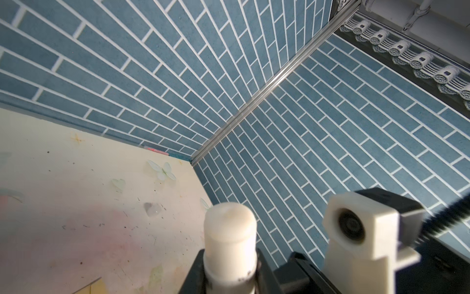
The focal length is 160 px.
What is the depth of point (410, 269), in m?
0.14
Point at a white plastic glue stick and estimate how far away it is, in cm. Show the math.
Position in the image: (230, 258)
Opposite edges: (205, 248), (255, 248)
Span in the image = 255 - 205 = 50 px
Real span ~ 2.3 cm
Depth = focal length * real span / span in the image = 160 * 2.3 / 50 = 7.4 cm
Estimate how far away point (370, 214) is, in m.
0.10
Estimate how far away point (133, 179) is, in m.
0.46
